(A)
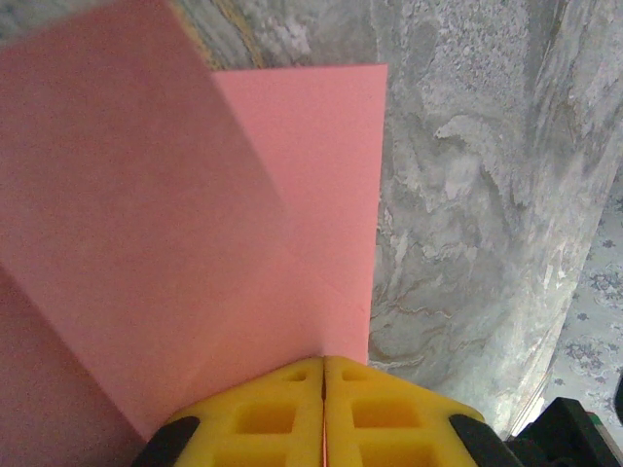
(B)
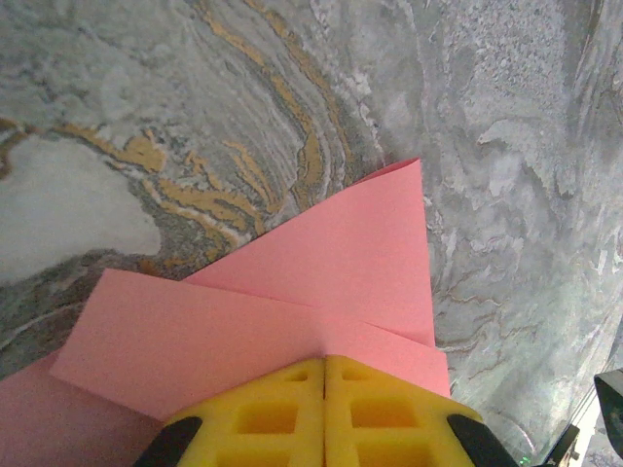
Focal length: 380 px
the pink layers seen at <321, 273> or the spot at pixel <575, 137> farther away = The spot at pixel <575, 137>.
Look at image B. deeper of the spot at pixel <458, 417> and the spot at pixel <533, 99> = The spot at pixel <533, 99>.
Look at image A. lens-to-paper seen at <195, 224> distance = 2 in.
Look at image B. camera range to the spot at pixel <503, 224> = 6 in.
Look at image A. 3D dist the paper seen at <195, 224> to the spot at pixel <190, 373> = 1 in.
